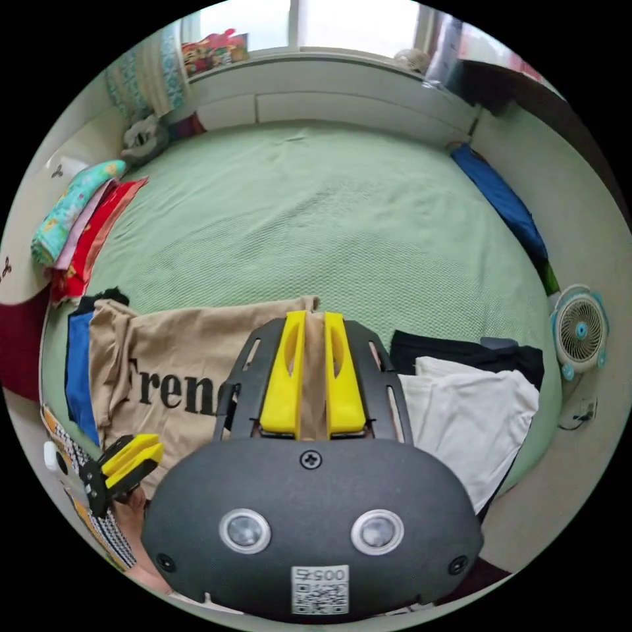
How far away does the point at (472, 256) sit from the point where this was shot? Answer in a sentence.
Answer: Seen from the camera, the point at (472, 256) lies at a depth of 37.1 centimeters.
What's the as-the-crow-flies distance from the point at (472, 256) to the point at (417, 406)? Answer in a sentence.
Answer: The vector from the point at (472, 256) to the point at (417, 406) has a length of 43.4 centimeters.
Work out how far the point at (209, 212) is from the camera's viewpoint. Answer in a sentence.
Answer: From where the picture was taken, the point at (209, 212) is about 38.5 centimeters away.
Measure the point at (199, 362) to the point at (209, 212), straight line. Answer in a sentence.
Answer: The direct distance between the point at (199, 362) and the point at (209, 212) works out to 37.6 centimeters.
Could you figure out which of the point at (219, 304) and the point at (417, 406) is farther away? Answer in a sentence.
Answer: Of the point at (219, 304) and the point at (417, 406), the camera is farther from the point at (219, 304).
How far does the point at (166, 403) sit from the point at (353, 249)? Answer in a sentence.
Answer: As the crow flies, the point at (353, 249) to the point at (166, 403) is 46.7 centimeters.
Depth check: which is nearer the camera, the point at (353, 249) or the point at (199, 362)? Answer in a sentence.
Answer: Between the point at (199, 362) and the point at (353, 249), the nearer to the camera turns out to be the point at (199, 362).
